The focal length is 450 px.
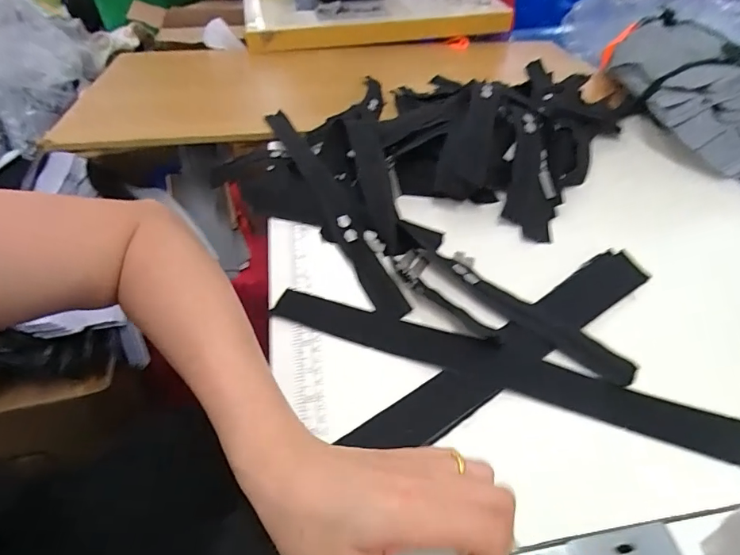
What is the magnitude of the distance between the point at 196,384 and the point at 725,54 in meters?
0.689

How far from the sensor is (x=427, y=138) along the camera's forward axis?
0.489 metres

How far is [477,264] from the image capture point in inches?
16.54

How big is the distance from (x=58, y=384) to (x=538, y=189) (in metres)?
0.614

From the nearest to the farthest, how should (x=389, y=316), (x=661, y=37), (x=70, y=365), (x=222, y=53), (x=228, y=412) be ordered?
(x=228, y=412) → (x=389, y=316) → (x=70, y=365) → (x=661, y=37) → (x=222, y=53)

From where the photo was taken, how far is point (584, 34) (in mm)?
931

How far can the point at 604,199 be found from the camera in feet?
1.598

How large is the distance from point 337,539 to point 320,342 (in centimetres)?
16.6

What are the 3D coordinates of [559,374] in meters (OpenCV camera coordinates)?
(0.144, 0.074, 0.341)

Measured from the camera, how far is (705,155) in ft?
1.647

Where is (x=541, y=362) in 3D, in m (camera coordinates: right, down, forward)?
(0.133, 0.066, 0.348)

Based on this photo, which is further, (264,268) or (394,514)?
(264,268)

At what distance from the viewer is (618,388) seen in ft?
1.093

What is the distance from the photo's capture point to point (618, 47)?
2.282 feet

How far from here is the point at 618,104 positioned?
63.6 cm

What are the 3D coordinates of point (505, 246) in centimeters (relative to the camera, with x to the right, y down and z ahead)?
(13.2, -3.0, 43.7)

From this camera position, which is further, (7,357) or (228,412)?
(7,357)

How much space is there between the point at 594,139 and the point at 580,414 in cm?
38.0

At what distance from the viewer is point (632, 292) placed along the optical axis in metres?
0.398

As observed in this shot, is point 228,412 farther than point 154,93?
No

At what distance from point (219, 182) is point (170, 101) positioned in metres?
0.262

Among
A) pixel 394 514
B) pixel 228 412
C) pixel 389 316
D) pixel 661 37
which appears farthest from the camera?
pixel 661 37

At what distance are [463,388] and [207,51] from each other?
0.819 meters
